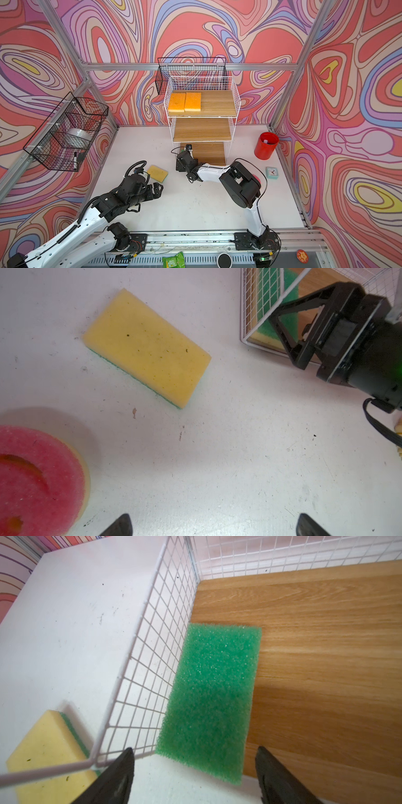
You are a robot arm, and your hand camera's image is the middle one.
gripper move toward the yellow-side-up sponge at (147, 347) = 6.9cm to the left, then 7.0cm up, then 14.1cm forward
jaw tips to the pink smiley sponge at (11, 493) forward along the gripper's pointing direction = 2.9cm
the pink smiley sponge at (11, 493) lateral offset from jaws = 14.2cm to the left
